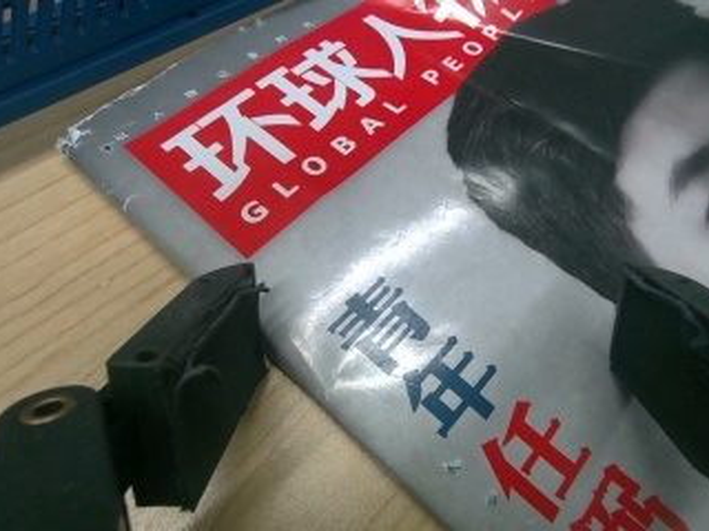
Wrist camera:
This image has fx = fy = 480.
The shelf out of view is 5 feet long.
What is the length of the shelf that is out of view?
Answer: The shelf is 5 feet long.
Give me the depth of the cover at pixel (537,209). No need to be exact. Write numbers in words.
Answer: eleven centimetres
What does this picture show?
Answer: A glossy grey magazine with a red title banner and Chinese characters lies on a light wooden surface, with two dark gripper fingers in front of it and a blue plastic object behind.
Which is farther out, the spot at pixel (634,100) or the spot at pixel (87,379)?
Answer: the spot at pixel (634,100)
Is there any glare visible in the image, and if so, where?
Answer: Yes, on the shiny magazine cover.
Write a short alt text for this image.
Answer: Two black gripper fingers reach over a Global People magazine on a wooden table.
